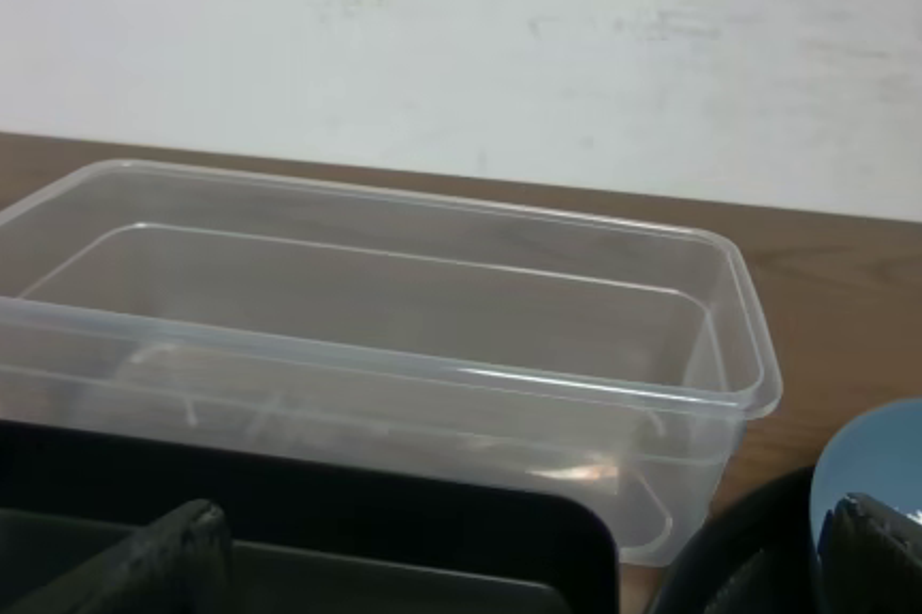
> In the eye-in-hand camera, how far vertically is the black tray at pixel (404,572) from the gripper's approach line in centimeters?
14.8 down
> Report the distance the black tray at pixel (404,572) lies ahead of the fingertips along the gripper's heading. Report lengths in centimeters. Just the number.
12.5
> Is the black tray at pixel (404,572) left or right of the robot hand?
left
